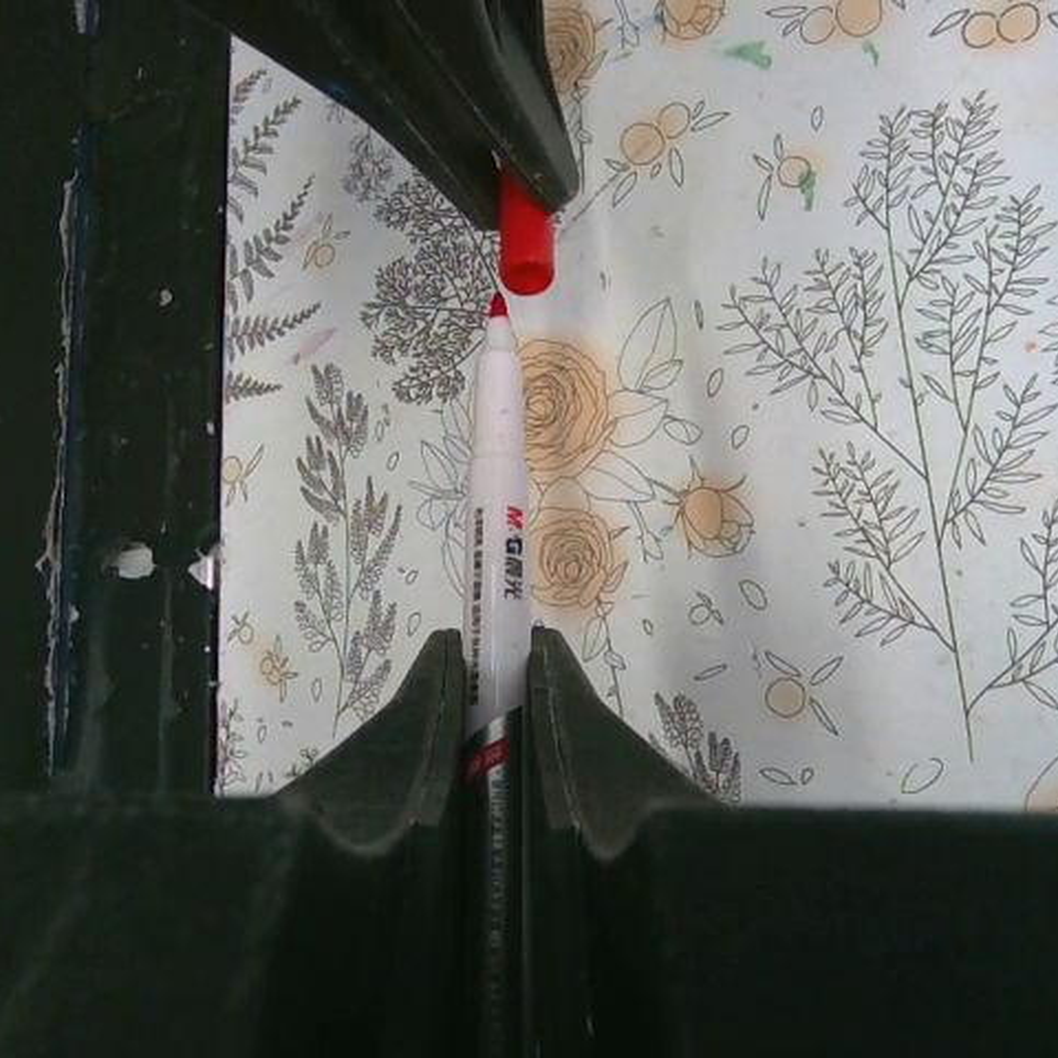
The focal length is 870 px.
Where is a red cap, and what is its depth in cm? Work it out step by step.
Location: (525, 225)
Edge pixels: (527, 192), (527, 294)
Apparent size = 294 - 192 = 102 px
Real size: about 2.0 cm
Distance from the camera = focal length * real size / apparent size = 870 * 2.0 / 102 = 17.1 cm
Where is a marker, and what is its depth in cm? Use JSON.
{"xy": [497, 497], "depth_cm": 13.6}
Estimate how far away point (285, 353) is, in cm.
27.1
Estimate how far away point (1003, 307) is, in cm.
19.8
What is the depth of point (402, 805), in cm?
7.2
